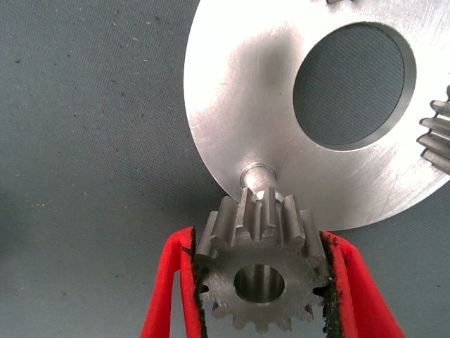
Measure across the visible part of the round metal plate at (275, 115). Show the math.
Real span: about 10.5 cm
Edge pixels: (187, 115), (433, 115)
Apparent span = 433 - 187 = 246 px
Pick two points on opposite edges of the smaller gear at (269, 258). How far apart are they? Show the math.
Real span: about 3.4 cm
Edge pixels: (203, 266), (323, 252)
Apparent span = sqrt((323 - 203)^2 + (266 - 252)^2) = 121 px
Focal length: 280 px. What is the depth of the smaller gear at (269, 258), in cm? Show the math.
Depth = focal length * real span / apparent span = 280 * 3.4 / 121 = 7.9 cm
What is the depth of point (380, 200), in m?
0.135
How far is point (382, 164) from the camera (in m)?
0.126
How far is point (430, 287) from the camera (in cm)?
17.3
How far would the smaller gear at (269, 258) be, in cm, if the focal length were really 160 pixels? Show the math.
Depth = focal length * real span / apparent span = 160 * 3.4 / 121 = 4.5 cm
